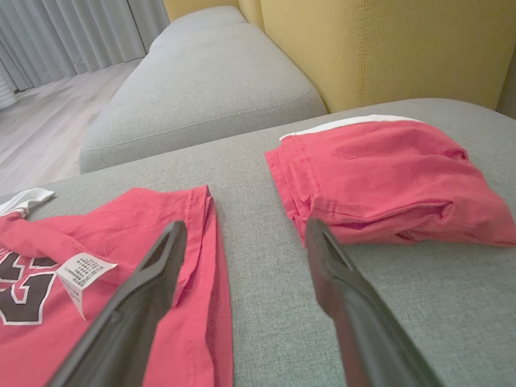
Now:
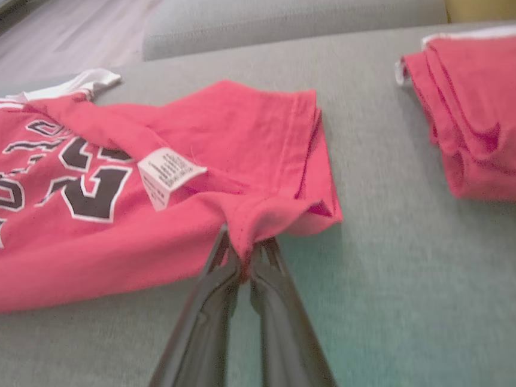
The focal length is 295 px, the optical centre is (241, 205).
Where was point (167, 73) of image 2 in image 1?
[95, 184]
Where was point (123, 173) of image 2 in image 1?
[50, 277]
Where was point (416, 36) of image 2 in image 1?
[289, 130]
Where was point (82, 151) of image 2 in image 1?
[15, 264]
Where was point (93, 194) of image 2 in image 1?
[23, 301]
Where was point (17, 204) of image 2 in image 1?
out of view
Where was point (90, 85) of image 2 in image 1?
[25, 204]
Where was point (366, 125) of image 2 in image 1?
[249, 205]
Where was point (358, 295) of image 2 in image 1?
[246, 340]
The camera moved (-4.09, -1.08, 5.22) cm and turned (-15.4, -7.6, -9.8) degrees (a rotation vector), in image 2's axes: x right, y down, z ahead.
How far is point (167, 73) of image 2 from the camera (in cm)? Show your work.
Same point in image 1: (95, 184)
Lens distortion: small
Corrected for the turn = (95, 184) rotated by (15.4, 7.6, 9.8) degrees = (146, 82)
Disparity in x = 146 - 167 = -21 px
Pixels from centre = 146 - 241 = -95 px
Depth = (focal length * move right - pixels from centre * move ahead) / disparity = (295 * (-4.09) - (-95) * 5.22) / (-21) = (-1206.55 - (-495.9)) / (-21) = -710.65 / (-21) = 33.8 cm
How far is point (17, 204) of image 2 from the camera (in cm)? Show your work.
Same point in image 1: out of view, so can't triangulate
Depth ~ 22.7 cm
